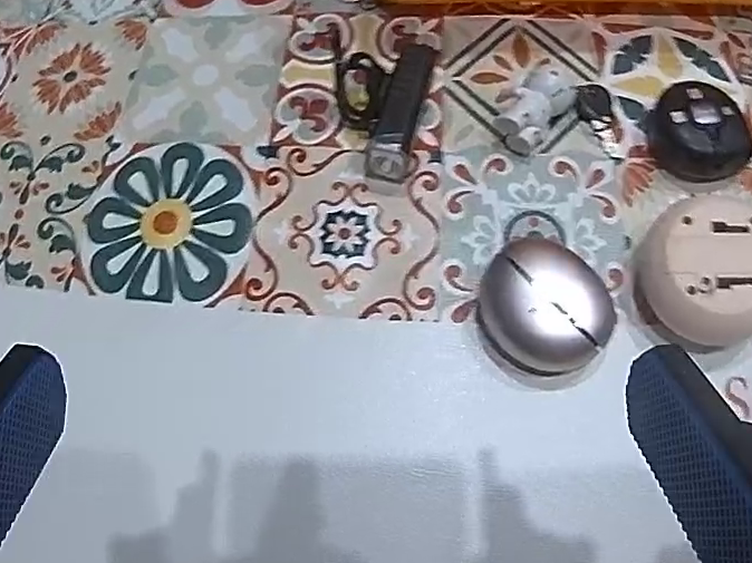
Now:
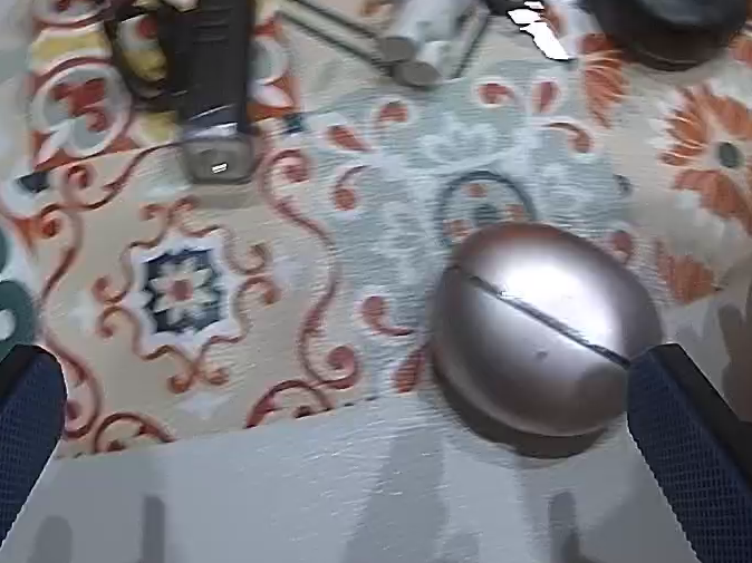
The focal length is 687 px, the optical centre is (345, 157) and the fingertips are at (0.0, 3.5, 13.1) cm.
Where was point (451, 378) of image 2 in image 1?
[485, 321]
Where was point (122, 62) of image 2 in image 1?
[340, 95]
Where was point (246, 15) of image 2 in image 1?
[423, 85]
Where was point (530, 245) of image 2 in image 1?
[553, 259]
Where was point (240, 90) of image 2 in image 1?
[409, 128]
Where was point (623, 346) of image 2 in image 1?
[595, 333]
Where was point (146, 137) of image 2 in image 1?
[345, 142]
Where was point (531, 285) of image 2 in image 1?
[549, 283]
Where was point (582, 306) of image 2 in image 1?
[578, 304]
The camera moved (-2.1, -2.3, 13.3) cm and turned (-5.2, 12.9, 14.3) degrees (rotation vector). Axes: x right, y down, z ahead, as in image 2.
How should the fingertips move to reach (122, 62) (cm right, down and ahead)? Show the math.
Same point in image 1: (340, 95)
Lens distortion: too large to triangulate
Depth by eye ≈ 20.7 cm
Right of the camera ≈ -7.0 cm
Down from the camera ≈ -3.0 cm
Offset = (right, down, depth) - fingertips = (-7.0, -3.0, 20.7) - (0.0, 3.5, 13.1) = (-7.0, -6.5, 7.6) cm
Would closing now pinch that exact spot? no
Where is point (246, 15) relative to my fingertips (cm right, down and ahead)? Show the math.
Same point in image 1: (423, 85)
Lens distortion: small
Corrected for the turn = (423, 85) rotated by (5.2, -12.9, -14.3) degrees = (241, 23)
Disparity in y = 23 - 15 = 8 px, too small to triangulate
Depth by eye ≈ 20.5 cm
Right of the camera ≈ -3.0 cm
Down from the camera ≈ -4.4 cm
Offset = (right, down, depth) - fingertips = (-3.0, -4.4, 20.5) - (0.0, 3.5, 13.1) = (-3.0, -7.9, 7.4) cm
Would closing now pinch that exact spot? no
